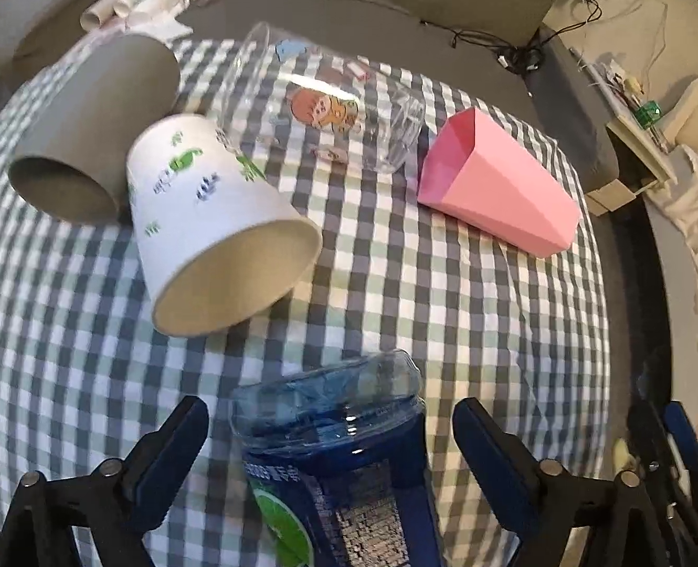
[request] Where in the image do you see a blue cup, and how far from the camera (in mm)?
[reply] (x=343, y=482), 79 millimeters
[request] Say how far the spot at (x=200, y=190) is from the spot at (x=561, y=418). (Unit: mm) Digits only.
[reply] 252
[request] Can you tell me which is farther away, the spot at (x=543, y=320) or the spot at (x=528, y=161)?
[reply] spot at (x=543, y=320)
